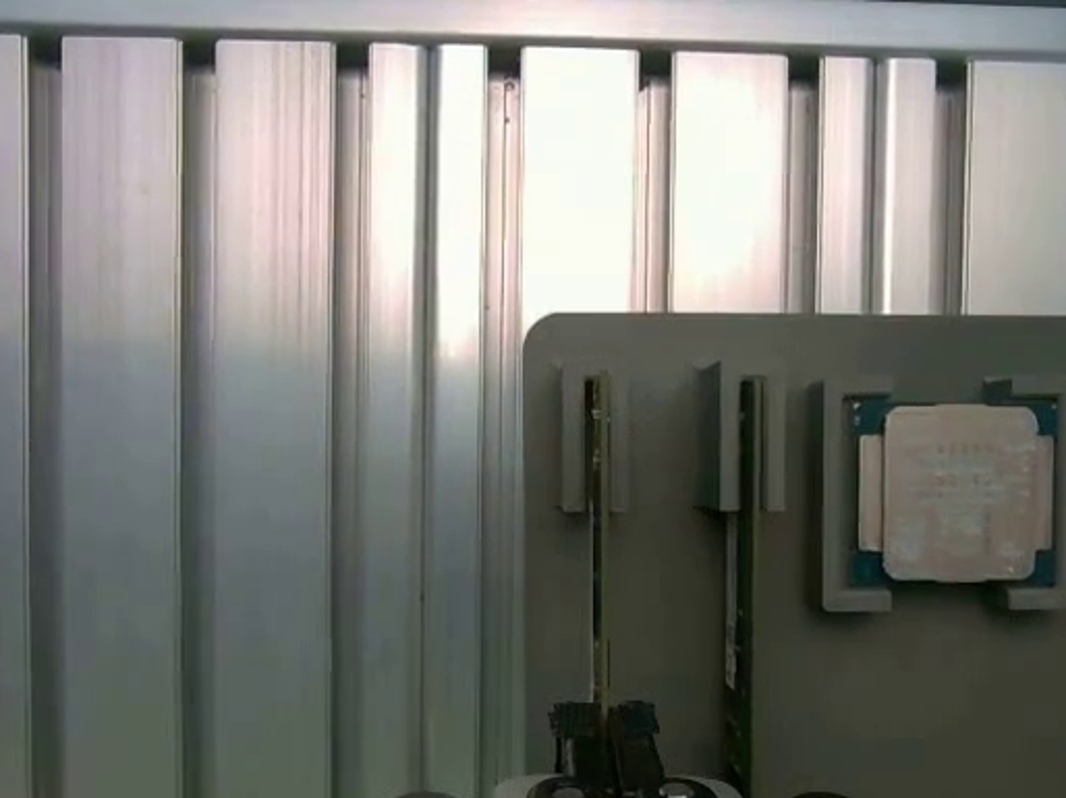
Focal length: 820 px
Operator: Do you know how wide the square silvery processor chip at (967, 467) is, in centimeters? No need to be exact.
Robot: Approximately 4 cm.
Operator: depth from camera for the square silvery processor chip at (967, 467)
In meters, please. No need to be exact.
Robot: Estimated at 0.20 m.
